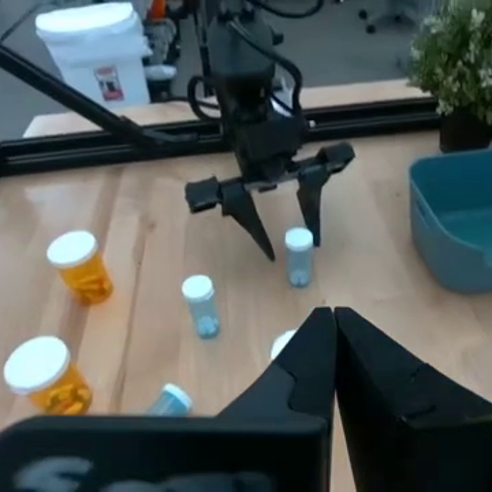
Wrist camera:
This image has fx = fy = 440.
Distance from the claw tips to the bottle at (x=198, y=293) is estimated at twenty-eight centimetres.
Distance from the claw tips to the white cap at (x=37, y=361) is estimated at thirty centimetres.
